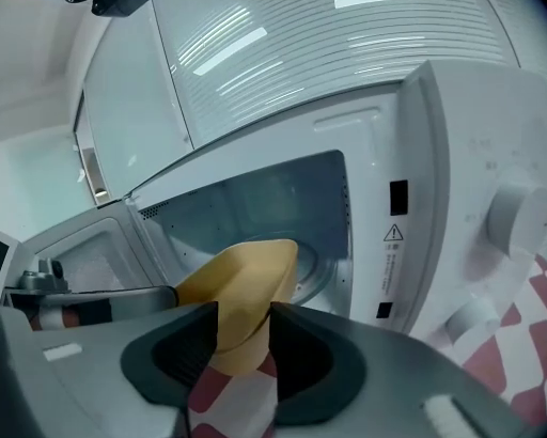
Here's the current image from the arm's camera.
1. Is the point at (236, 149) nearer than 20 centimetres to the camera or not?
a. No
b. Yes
b
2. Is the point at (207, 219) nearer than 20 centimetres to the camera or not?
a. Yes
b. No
b
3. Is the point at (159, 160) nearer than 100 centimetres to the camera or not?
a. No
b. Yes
b
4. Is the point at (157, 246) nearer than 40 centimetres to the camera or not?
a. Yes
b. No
a
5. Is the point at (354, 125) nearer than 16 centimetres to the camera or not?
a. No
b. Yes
b
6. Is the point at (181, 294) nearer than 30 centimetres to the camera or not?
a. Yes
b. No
a
